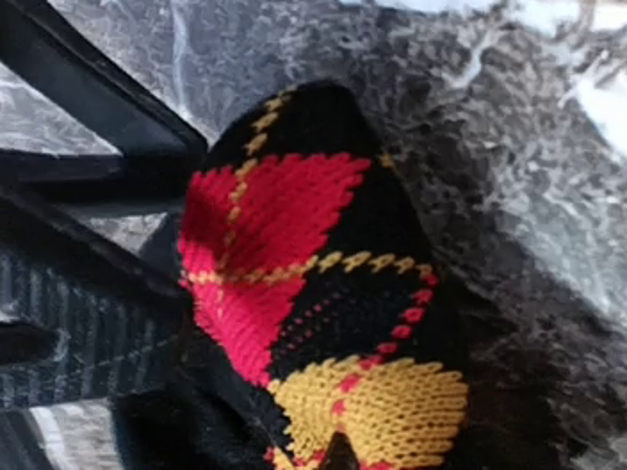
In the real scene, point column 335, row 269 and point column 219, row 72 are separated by 7.2 cm, point to point.
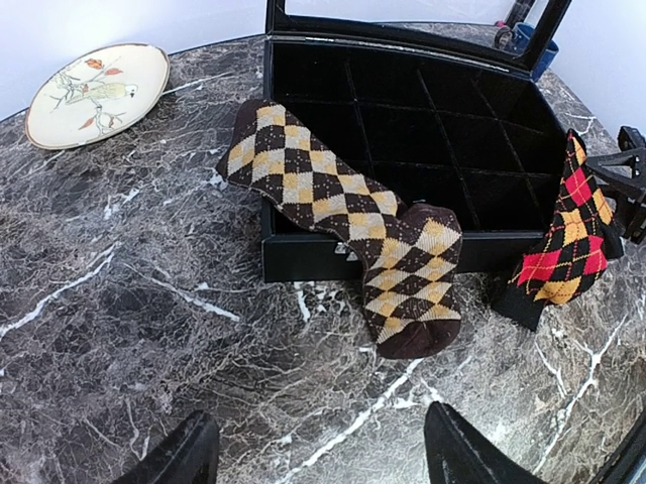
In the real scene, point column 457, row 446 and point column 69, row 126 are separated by 45.7 cm, point to point.
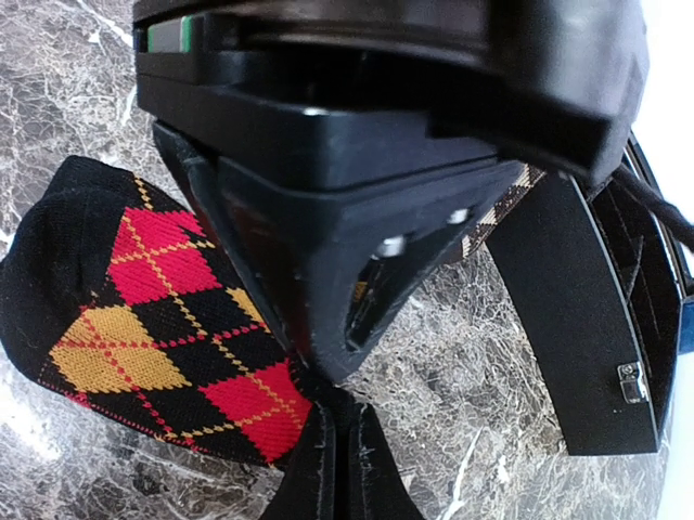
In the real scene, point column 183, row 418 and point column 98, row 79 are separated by 15.7 cm, point to point.
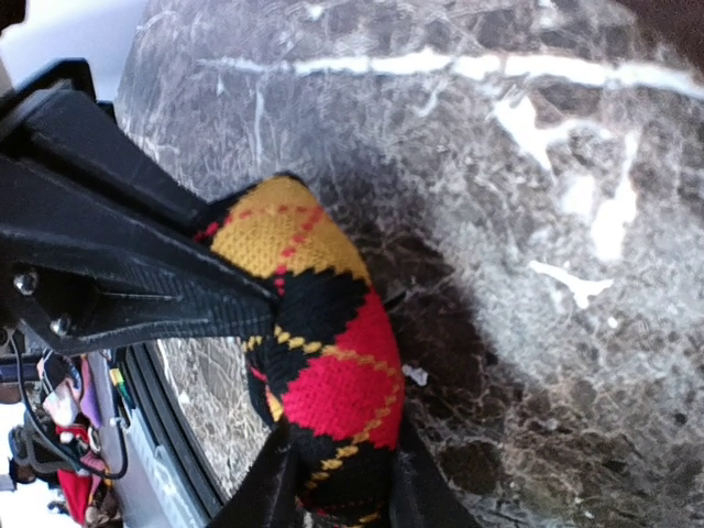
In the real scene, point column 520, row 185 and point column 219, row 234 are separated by 6.6 cm, point to point.
